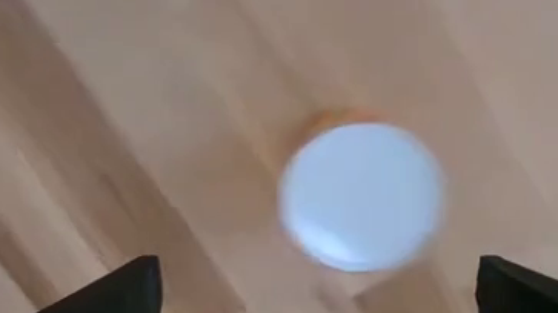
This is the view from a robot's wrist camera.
Report the distance the white cap at x=360, y=181 lies ahead of the fingertips along the gripper's heading.
A. 61 mm B. 42 mm
Answer:
B
left or right of the gripper, the white cap at x=360, y=181?
A. right B. left
Answer:
A
